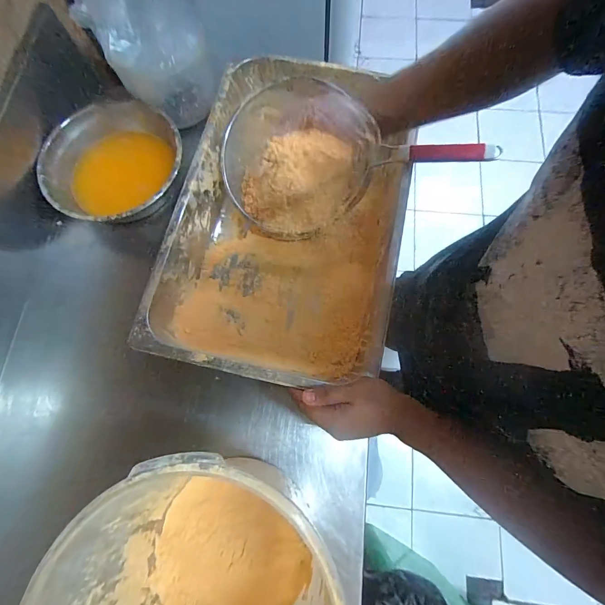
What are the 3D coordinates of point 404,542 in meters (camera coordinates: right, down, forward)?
(0.368, 0.863, 1.236)

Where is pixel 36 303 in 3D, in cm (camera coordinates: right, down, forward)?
(-49.2, 0.1, 63.7)

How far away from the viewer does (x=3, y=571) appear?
19.97 inches

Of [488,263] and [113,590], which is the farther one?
[113,590]

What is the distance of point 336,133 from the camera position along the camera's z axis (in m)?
0.42

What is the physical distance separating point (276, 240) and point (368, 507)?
112.6cm

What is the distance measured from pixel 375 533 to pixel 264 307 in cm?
110.1

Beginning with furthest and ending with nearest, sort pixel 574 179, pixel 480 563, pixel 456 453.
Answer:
pixel 480 563 → pixel 456 453 → pixel 574 179

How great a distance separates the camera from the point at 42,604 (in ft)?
0.92

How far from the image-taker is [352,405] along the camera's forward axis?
398mm

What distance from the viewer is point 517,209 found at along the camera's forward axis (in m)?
0.28

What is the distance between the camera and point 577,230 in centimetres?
20.8

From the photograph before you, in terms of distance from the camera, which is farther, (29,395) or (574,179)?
(29,395)

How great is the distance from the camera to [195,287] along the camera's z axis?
0.57 metres

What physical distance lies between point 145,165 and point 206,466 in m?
0.54

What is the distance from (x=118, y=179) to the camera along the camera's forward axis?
0.62m

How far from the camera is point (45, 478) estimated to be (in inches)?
23.40

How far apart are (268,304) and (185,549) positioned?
0.36m

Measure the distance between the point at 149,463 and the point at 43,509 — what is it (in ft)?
1.51

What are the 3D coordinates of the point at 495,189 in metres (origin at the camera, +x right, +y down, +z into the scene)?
(0.362, -0.212, 0.645)

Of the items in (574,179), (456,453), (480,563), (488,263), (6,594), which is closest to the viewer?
(574,179)

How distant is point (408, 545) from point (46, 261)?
140.8 cm

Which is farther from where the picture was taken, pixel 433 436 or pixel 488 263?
pixel 433 436
